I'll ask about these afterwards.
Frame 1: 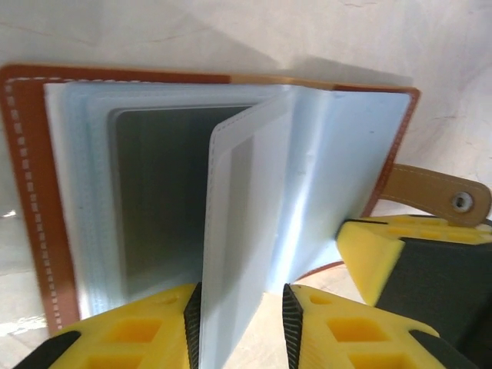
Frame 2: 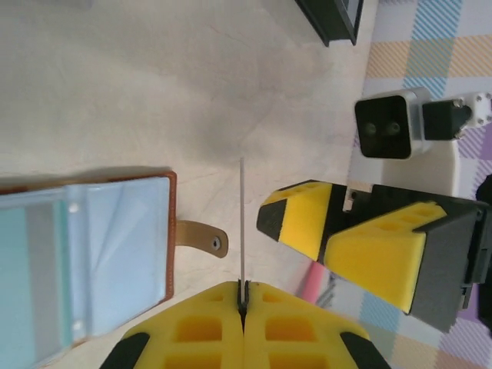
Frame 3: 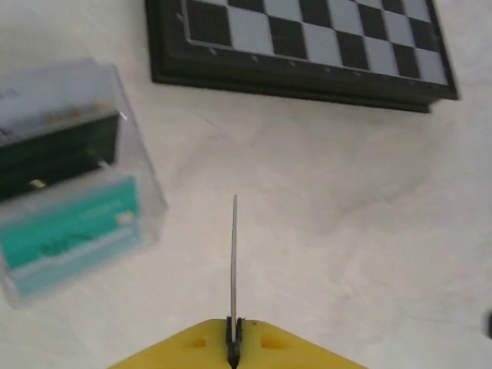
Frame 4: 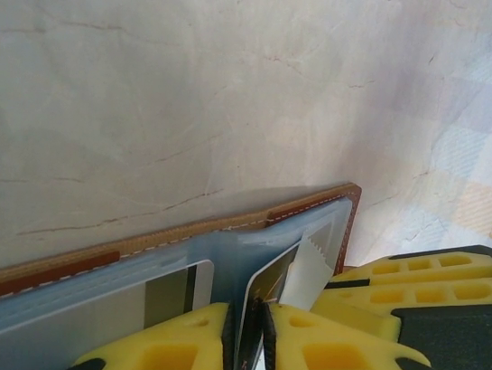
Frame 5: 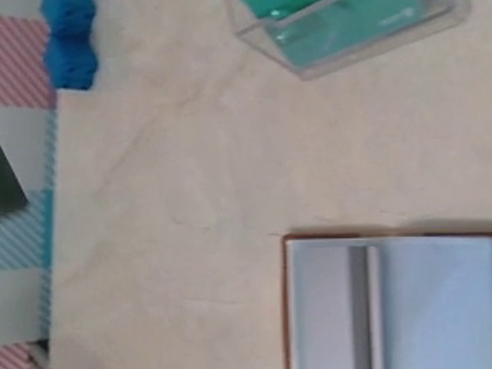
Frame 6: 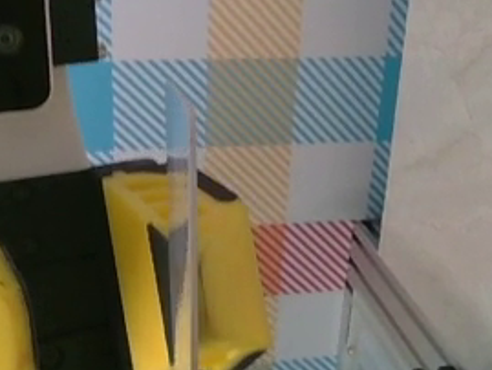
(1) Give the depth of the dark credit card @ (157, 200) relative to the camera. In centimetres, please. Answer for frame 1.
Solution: 9.8 centimetres
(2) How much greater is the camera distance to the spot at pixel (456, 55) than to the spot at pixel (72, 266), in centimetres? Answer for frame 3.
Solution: 33.1 centimetres
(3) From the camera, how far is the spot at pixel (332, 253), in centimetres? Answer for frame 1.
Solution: 16.7 centimetres
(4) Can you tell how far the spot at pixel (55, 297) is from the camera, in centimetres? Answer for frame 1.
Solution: 9.3 centimetres
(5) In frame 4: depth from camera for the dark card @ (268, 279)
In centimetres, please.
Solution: 9.3 centimetres
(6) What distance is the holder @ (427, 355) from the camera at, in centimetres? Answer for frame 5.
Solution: 27.5 centimetres
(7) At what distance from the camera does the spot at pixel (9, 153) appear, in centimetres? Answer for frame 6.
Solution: 19.9 centimetres
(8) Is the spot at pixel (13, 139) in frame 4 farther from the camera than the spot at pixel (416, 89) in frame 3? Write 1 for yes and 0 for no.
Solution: 0
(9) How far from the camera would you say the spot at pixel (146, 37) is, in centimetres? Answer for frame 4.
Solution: 6.1 centimetres
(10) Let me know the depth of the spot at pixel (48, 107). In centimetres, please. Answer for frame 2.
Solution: 15.0 centimetres
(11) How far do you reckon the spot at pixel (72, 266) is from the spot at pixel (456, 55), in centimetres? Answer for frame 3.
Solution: 57.5 centimetres
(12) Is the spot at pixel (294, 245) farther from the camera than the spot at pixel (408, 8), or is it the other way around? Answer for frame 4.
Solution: The spot at pixel (408, 8)
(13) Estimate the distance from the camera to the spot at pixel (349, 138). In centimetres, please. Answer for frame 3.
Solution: 45.1 centimetres
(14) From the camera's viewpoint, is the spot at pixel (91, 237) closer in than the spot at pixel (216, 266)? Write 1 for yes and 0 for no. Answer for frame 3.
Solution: 1
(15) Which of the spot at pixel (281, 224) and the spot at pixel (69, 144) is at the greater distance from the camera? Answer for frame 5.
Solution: The spot at pixel (69, 144)
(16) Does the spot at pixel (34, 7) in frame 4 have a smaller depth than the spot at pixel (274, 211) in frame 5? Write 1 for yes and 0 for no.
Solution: 1
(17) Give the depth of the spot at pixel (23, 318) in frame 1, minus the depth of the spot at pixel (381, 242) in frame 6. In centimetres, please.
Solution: -60.2 centimetres
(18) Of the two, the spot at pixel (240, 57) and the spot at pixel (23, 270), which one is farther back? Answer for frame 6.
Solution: The spot at pixel (240, 57)
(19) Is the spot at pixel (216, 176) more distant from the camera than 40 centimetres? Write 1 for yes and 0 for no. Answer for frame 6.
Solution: 1
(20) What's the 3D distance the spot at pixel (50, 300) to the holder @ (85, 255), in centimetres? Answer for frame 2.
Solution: 2.7 centimetres
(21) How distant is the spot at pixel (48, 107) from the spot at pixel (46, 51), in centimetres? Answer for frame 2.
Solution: 2.6 centimetres
